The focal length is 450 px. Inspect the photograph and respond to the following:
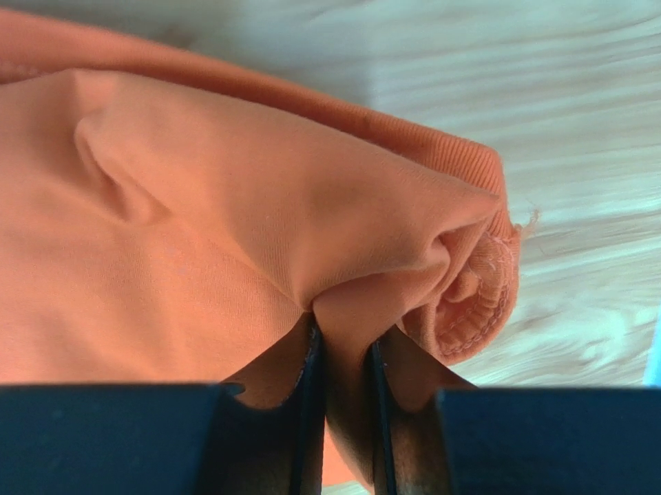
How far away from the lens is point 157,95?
0.140 metres

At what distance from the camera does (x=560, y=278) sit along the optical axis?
24.8 cm

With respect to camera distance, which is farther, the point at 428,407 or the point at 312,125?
the point at 312,125

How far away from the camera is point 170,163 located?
14.1 centimetres

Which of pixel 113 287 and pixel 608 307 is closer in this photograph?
pixel 113 287

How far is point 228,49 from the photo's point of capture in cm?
16.6

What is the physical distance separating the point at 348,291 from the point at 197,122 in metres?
0.070

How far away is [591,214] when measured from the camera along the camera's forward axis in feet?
0.772

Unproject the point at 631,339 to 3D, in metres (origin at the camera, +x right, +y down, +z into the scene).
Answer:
(0.200, 0.061, 0.284)

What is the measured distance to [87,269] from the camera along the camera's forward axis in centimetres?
16.9

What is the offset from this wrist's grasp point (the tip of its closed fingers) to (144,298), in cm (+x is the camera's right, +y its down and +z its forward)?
(-7.9, 0.3, 2.7)

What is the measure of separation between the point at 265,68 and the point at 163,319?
107mm

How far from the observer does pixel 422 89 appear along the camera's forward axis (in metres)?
0.188

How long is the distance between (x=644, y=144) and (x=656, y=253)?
2.92 inches

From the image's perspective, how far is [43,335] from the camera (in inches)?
7.08

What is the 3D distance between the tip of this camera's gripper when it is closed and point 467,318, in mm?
42

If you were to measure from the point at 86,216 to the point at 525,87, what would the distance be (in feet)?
0.625

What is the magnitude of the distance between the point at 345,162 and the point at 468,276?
0.183ft

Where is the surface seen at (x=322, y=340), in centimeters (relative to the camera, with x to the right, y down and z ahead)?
(-0.2, 2.1, 10.3)

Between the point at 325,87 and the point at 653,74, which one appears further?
the point at 653,74

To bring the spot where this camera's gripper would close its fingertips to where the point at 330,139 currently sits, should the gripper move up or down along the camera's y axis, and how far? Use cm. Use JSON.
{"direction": "up", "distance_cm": 4.8}

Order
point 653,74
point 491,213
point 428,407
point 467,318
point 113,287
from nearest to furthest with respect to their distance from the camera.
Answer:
point 428,407 < point 491,213 < point 467,318 < point 113,287 < point 653,74

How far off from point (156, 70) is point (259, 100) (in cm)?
3.4

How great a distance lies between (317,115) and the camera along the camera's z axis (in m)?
0.154

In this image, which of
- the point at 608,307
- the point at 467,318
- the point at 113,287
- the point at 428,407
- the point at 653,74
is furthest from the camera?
the point at 608,307

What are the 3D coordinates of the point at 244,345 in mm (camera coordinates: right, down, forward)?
(-35, 41, 186)

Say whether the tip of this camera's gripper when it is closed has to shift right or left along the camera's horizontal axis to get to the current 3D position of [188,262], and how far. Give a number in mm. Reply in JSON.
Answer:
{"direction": "left", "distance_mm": 60}
